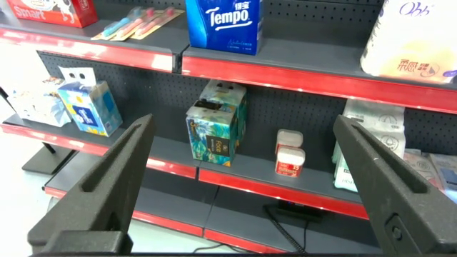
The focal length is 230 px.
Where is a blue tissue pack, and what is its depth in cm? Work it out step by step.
Location: (224, 21)
Edge pixels: (188, 27), (261, 27)
Size in pixels = 261 - 188 = 73 px
Physical size ≈ 15.6 cm
Distance = focal length · physical size / size in pixels = 230 · 15.6 / 73 = 49.2 cm
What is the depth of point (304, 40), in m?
0.560
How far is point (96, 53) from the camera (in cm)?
55.0
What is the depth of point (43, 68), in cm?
105.5
